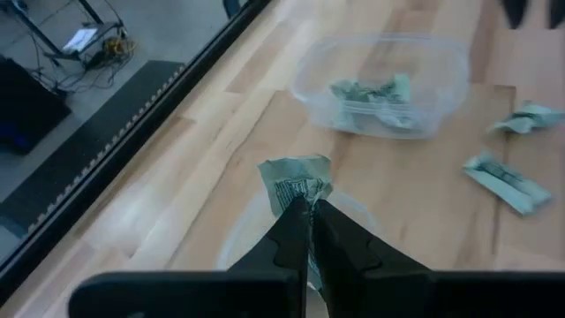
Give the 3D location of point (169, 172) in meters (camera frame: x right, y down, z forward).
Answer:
(-0.124, 0.012, 0.307)

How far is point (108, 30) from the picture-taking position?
265.2 cm

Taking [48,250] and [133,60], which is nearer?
[48,250]

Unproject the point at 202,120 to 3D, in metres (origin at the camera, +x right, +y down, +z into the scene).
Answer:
(-0.100, -0.050, 0.345)

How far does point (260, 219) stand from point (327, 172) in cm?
14.6

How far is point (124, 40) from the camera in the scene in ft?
8.647

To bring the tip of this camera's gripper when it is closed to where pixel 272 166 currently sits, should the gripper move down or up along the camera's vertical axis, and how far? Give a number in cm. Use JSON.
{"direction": "up", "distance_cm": 1.7}

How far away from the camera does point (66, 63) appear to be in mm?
2673

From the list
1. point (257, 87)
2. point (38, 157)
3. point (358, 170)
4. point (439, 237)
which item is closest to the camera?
point (439, 237)

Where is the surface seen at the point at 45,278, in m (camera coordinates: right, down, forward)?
(-0.227, 0.111, 0.267)

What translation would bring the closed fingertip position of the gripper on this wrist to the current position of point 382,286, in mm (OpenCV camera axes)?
(6, 2, -62)

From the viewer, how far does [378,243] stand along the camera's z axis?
0.232 feet

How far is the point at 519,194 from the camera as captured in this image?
0.638 ft

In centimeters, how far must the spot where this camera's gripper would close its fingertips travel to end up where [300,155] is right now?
16.7

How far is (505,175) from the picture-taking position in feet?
0.665

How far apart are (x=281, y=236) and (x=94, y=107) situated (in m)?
2.544

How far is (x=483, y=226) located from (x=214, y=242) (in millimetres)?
204

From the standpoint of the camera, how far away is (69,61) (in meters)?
2.657

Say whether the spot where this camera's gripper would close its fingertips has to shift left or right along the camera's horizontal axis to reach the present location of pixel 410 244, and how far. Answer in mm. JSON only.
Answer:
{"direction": "right", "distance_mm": 78}

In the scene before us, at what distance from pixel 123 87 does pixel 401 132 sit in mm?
2419

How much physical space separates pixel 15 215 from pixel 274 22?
204.3cm

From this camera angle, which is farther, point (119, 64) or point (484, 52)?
point (119, 64)

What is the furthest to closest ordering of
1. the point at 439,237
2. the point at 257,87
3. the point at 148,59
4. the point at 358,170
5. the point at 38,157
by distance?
the point at 148,59, the point at 38,157, the point at 257,87, the point at 358,170, the point at 439,237

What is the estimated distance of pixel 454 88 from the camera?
0.270 meters

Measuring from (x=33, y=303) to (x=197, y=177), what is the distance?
18.1cm

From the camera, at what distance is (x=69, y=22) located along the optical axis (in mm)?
3022
